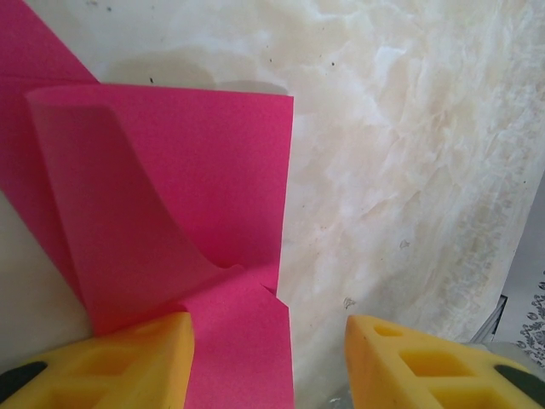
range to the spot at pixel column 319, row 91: 10.4 centimeters
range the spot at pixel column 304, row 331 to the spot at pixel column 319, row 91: 9.5 centimeters
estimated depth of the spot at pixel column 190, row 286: 8.5 centimeters
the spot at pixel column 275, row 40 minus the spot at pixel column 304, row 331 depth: -5.4 centimeters
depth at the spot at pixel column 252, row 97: 8.4 centimeters
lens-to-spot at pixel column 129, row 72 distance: 6.5 centimeters
